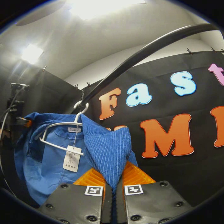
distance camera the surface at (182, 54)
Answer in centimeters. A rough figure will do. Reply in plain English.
The camera is 61 cm from the surface at (182, 54).

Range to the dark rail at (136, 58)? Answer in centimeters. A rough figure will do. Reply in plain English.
Its depth is about 14 cm.

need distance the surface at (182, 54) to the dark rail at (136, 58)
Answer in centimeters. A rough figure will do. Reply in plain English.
About 94 cm.

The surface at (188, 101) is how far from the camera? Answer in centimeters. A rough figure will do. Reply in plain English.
Looks like 49 cm.

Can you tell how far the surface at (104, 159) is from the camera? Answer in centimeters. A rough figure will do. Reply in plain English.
I'd say 11 cm.

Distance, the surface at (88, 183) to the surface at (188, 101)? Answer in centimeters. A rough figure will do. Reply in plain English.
That's roughly 67 cm.

